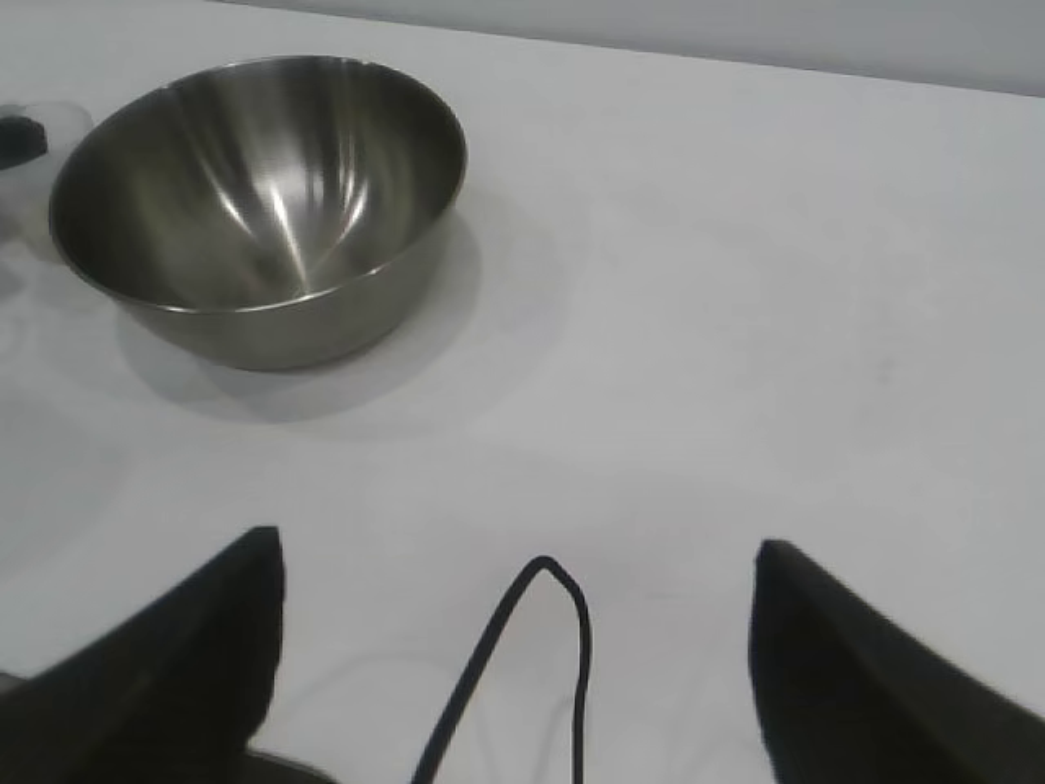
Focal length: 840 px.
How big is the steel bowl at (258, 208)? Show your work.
Actual size ≈ 20.2 cm
Edges: (74, 152), (442, 254)
Size in the image = √((442 - 74)² + (254 - 152)²) = 382 px
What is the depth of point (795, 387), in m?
0.456
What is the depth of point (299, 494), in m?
0.412
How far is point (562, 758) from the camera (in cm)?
33.2
